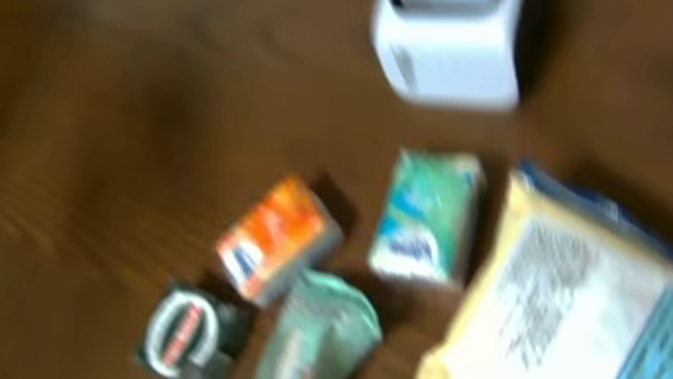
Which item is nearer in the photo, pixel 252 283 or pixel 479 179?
pixel 479 179

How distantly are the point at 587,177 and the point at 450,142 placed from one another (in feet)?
0.289

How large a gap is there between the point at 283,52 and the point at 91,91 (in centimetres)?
22.1

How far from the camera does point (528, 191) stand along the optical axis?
325 millimetres

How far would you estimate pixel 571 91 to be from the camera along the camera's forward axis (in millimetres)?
397

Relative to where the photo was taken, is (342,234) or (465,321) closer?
(465,321)

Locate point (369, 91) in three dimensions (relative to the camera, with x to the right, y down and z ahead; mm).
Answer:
(23, -70, 466)

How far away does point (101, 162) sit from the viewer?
0.567 m

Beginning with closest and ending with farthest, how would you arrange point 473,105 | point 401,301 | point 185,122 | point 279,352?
point 279,352 → point 401,301 → point 473,105 → point 185,122

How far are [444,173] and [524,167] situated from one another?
1.98 inches

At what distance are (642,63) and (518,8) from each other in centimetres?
8.3

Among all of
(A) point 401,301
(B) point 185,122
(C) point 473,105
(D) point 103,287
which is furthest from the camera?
(B) point 185,122

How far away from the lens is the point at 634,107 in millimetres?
376

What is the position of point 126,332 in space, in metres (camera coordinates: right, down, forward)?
(-0.158, 0.107, 0.463)

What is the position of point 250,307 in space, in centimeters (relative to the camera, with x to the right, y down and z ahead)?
(-5.9, 8.0, 42.4)

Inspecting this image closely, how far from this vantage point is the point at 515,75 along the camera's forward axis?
37.8 centimetres

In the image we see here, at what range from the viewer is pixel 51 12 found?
0.728 metres

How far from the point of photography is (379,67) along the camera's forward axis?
47.1cm

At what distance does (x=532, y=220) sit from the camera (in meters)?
0.315

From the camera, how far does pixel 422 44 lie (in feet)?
1.257

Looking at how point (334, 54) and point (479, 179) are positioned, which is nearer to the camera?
point (479, 179)

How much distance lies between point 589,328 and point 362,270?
0.155 meters

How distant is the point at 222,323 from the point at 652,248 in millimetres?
248
